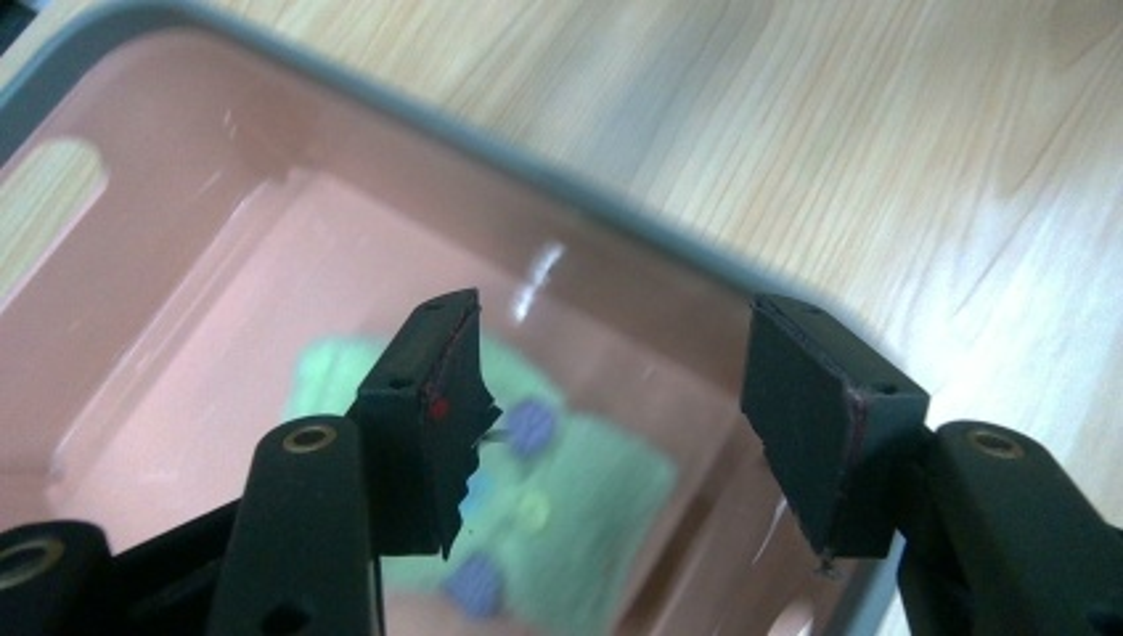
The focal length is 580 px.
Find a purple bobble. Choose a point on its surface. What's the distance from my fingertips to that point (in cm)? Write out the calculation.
Where the fingertips would meet: at (610, 356), depth ≈ 11.4 cm
Purple bobble: at (472, 586), depth ≈ 15.7 cm
Forward = object depth − fingertip depth = 15.7 − 11.4 = 4.3 cm
Right of the fingertips ≈ -3.4 cm
Down from the fingertips ≈ 6.6 cm
Distance = √(forward² + right² + down²) = √(4.3² + (-3.4)² + 6.6²) = 8.6 cm
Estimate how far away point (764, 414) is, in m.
0.10
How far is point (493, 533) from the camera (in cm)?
16.0
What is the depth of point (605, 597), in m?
0.16
